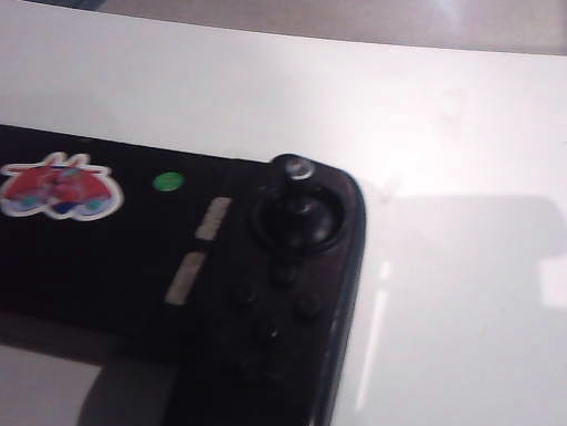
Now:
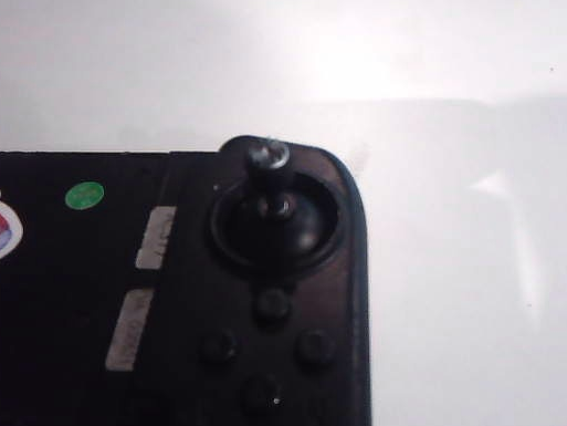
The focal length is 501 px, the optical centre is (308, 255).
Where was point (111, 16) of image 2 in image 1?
[248, 51]
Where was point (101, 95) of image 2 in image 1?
[231, 106]
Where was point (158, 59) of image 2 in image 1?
[278, 87]
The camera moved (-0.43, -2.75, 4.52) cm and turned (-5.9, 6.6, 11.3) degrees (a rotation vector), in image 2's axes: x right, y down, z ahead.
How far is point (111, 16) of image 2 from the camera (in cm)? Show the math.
In image 1: (248, 51)
Lens distortion: small
Without the rotation = (248, 51) rotated by (5.9, -6.6, -11.3) degrees = (137, 5)
Shift in x = 137 − 111 = 26 px
Pixels from centre = 137 − 308 = -171 px
Depth = (focal length × move right − pixels from centre × move ahead) / shift = (501 × (-0.43) − (-171) × 4.52) / 26 = (-215.43 − (-772.92)) / 26 = 557.49 / 26 = 21.4 cm
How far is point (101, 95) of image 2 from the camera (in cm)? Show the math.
In image 1: (231, 106)
Lens distortion: small
Without the rotation = (231, 106) rotated by (5.9, -6.6, -11.3) degrees = (132, 68)
Shift in x = 132 − 101 = 31 px
Pixels from centre = 132 − 308 = -176 px
Depth = (focal length × move right − pixels from centre × move ahead) / shift = (501 × (-0.43) − (-176) × 4.52) / 31 = (-215.43 − (-795.52)) / 31 = 580.09 / 31 = 18.7 cm
